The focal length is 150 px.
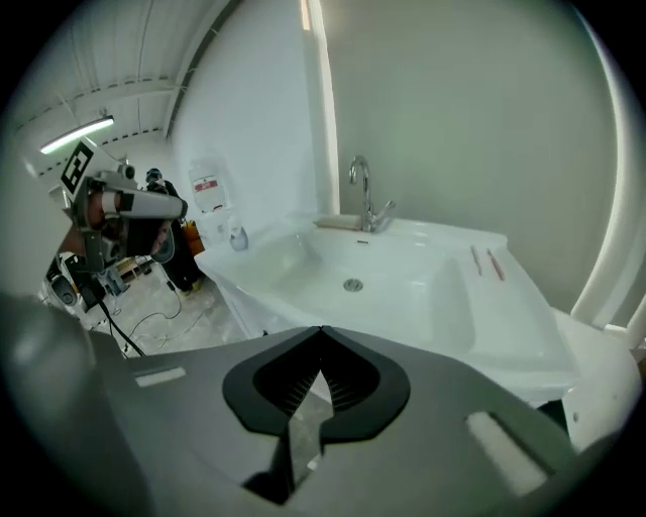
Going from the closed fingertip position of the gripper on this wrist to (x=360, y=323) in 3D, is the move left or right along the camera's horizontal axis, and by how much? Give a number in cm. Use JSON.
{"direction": "right", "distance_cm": 10.6}

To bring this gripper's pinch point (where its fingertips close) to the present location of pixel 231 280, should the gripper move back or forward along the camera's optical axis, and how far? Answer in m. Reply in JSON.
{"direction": "forward", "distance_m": 0.222}

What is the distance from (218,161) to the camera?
3.438 ft

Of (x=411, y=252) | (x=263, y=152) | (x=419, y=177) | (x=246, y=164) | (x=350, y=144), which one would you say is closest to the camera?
(x=411, y=252)

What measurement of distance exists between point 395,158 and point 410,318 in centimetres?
62.2

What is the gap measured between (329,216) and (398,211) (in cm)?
31.9

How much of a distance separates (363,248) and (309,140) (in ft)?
1.700

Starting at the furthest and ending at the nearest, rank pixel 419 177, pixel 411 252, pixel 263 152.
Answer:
pixel 263 152 > pixel 419 177 > pixel 411 252

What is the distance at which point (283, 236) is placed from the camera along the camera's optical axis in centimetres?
62.2

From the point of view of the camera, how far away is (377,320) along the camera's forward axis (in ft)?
1.266

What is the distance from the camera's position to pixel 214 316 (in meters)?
1.152

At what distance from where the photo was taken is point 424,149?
48.0 cm

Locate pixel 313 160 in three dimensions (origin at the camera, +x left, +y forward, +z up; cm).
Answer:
(4.9, 60.8, 41.0)

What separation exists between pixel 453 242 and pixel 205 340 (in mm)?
1630

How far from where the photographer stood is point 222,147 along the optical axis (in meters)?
0.951

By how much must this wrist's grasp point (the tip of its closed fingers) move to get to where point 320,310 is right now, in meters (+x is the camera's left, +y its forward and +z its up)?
(0.006, 0.347, -0.123)

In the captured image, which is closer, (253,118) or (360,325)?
(360,325)

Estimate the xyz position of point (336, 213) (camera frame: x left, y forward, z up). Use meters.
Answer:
(-0.067, 0.836, 0.223)

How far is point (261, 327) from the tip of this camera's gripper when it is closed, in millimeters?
425

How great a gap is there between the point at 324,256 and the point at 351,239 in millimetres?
138

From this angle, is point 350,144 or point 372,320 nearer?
point 372,320

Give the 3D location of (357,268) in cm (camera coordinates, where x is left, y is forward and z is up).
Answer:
(-12.5, 56.5, -5.5)

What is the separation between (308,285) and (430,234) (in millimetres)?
480

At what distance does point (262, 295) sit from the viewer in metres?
0.276

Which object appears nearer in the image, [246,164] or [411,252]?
[411,252]

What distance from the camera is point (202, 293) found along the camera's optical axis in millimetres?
1426

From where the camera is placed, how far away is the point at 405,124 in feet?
1.547
